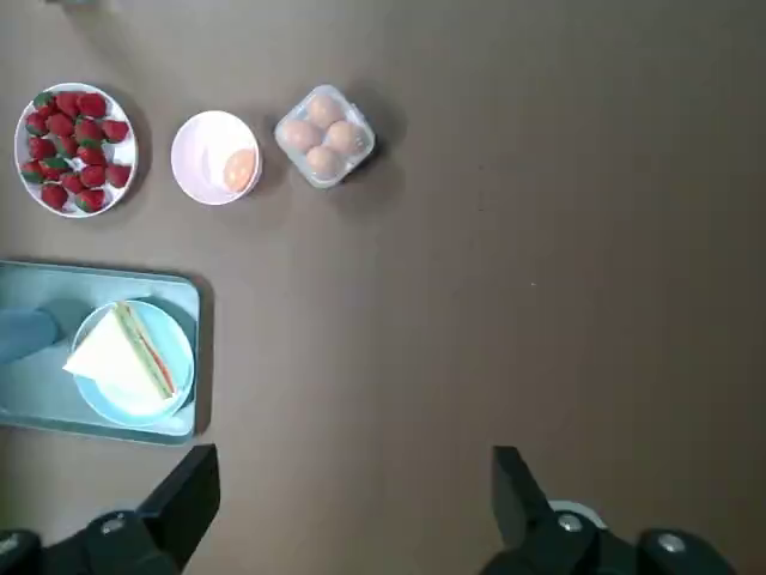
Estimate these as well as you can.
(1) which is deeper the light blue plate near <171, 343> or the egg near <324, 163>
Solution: light blue plate
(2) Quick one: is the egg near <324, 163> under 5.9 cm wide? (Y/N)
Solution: Y
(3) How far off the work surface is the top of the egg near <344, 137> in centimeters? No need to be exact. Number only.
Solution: 5
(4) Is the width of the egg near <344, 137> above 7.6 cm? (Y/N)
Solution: N
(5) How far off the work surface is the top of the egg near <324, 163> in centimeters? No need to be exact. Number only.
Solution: 6
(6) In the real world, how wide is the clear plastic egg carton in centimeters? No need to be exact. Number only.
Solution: 10
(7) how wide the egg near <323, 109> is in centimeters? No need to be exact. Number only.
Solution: 4
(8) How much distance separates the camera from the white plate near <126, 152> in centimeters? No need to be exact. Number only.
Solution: 64
